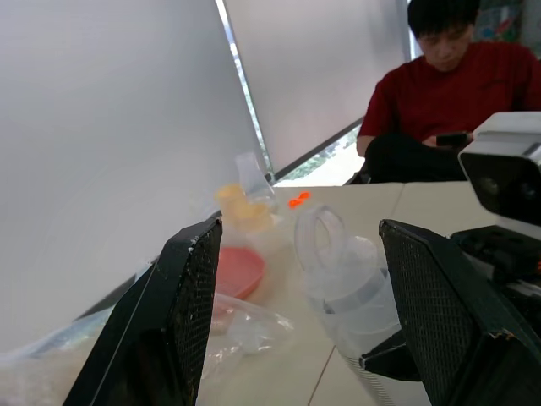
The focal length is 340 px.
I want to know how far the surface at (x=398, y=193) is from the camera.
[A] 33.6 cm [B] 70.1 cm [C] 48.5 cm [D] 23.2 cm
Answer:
B
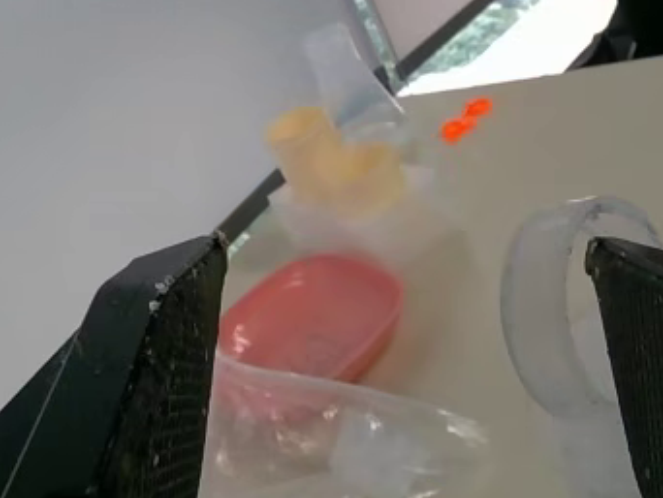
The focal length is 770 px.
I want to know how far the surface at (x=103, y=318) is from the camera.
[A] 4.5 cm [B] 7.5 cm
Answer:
B
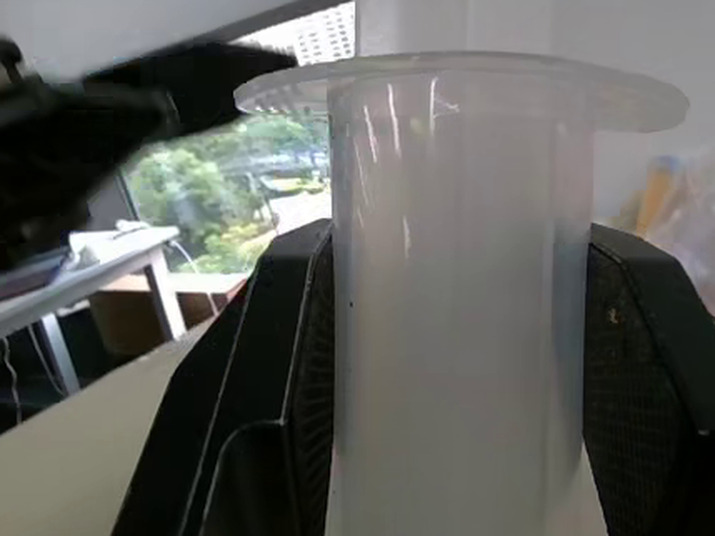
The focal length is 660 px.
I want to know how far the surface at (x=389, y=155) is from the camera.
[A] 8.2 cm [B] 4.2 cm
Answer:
A
